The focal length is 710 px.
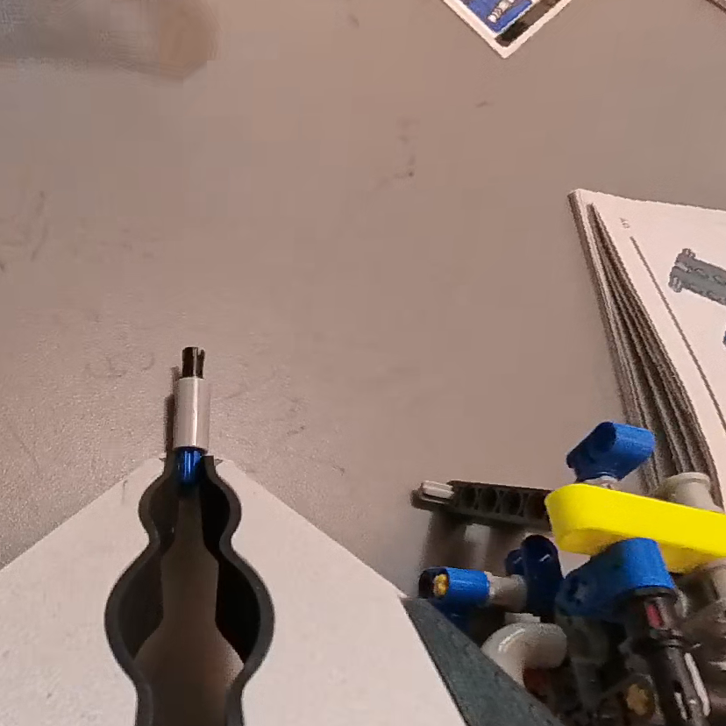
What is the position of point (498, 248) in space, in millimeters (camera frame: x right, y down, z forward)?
(34, -28, 225)

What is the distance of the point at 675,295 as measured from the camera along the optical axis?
0.23 m

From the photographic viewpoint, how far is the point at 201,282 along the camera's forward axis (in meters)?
0.18

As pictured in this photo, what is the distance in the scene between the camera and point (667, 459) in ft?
0.69

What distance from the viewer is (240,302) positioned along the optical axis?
7.03 inches

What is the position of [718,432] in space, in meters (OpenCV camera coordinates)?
(0.084, 0.021, 0.203)

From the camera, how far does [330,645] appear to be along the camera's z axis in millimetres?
82

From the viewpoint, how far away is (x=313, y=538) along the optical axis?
10.4 cm

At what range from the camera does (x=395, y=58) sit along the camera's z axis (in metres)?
0.24

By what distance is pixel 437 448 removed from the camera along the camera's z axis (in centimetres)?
18.4

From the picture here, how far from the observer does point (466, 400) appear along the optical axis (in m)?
0.20
